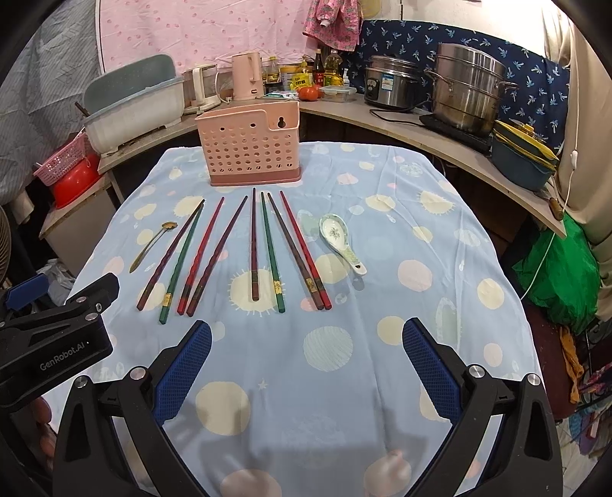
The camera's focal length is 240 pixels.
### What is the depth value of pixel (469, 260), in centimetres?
28.3

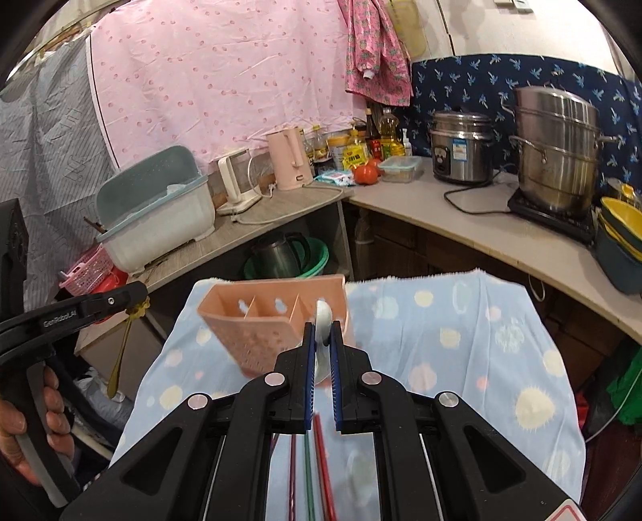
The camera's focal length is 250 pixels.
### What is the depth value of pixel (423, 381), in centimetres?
29.1

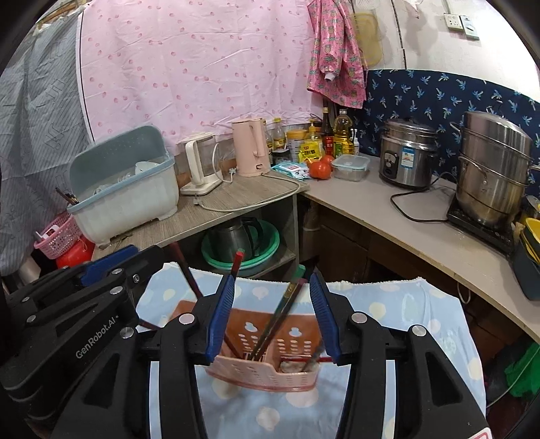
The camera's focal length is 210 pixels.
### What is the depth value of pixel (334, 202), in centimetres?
67.3

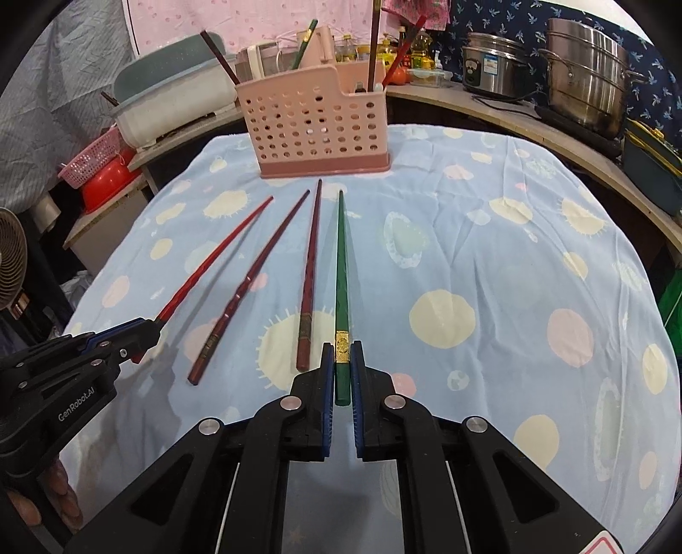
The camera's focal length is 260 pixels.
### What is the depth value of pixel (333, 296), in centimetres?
19.3

